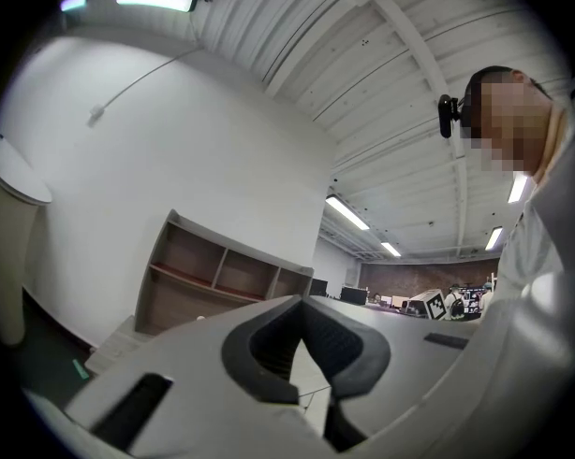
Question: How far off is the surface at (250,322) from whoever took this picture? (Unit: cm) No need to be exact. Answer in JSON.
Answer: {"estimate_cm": 7}

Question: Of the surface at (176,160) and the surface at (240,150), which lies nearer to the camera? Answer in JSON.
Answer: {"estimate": "surface at (176,160)"}

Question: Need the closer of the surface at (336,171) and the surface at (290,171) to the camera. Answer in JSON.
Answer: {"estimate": "surface at (290,171)"}

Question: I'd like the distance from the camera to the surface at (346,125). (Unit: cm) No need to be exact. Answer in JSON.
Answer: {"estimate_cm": 131}

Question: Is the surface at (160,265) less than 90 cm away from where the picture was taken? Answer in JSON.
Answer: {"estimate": true}

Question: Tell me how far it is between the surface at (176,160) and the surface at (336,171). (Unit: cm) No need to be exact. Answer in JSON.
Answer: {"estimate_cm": 205}

